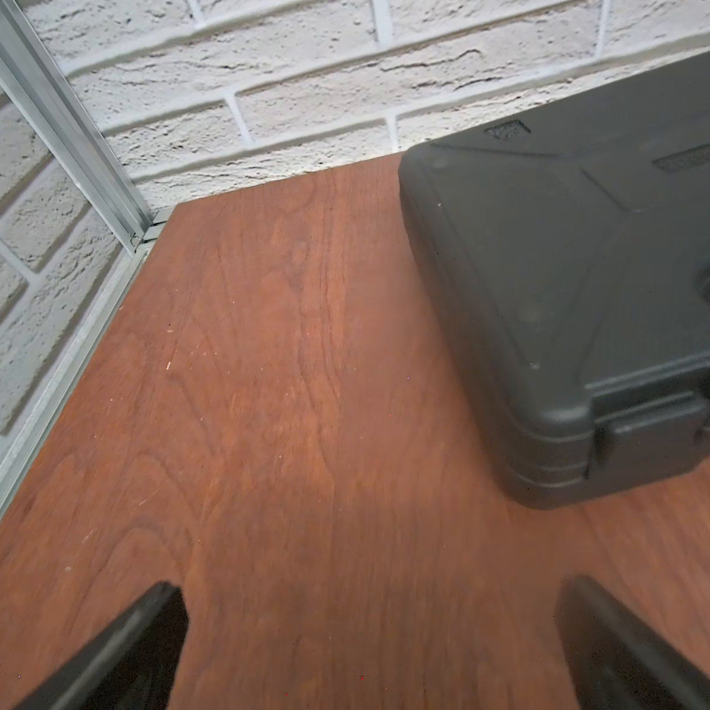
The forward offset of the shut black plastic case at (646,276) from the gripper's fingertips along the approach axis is 2.8in.
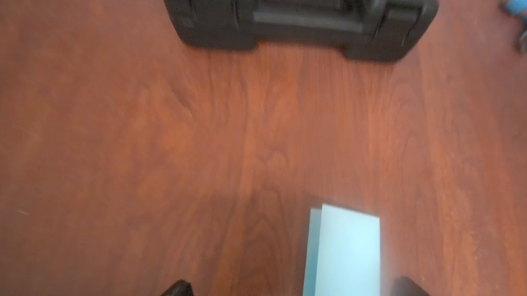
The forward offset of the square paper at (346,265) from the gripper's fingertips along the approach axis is 1.5in.
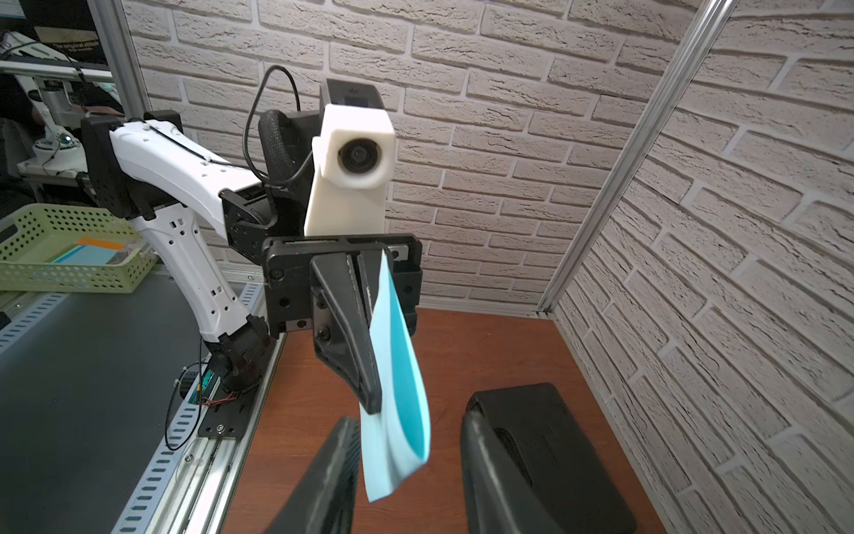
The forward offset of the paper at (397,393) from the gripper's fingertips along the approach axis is 0.8in.
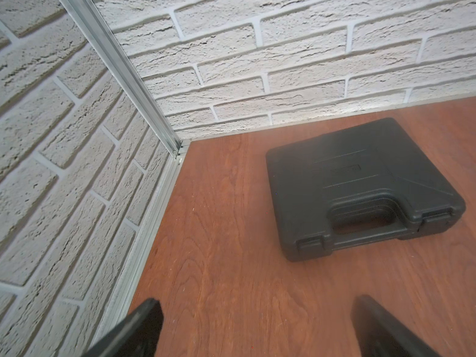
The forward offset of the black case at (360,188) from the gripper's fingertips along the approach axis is 7.6in.
